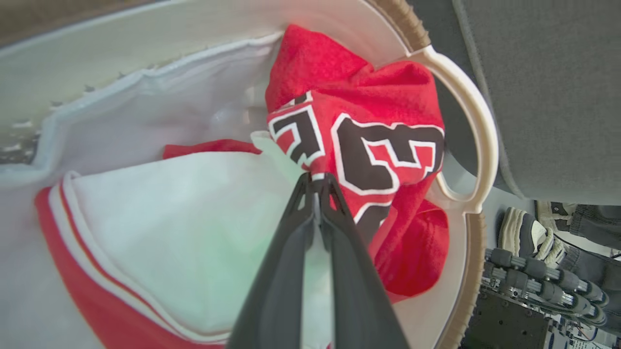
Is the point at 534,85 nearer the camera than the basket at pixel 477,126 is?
No
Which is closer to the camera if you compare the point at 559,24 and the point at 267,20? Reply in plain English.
Between the point at 559,24 and the point at 267,20, the one more in the foreground is the point at 267,20.
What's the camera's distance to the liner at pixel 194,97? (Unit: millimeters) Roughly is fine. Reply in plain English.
Judging by eye, the liner at pixel 194,97 is 131 mm from the camera.
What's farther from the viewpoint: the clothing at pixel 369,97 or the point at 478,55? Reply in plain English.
Of the clothing at pixel 369,97 and the point at 478,55, the one with the larger depth is the point at 478,55.
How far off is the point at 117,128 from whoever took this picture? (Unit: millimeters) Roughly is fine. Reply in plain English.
Relative to the camera, the point at 117,128 sits at a depth of 111 mm.
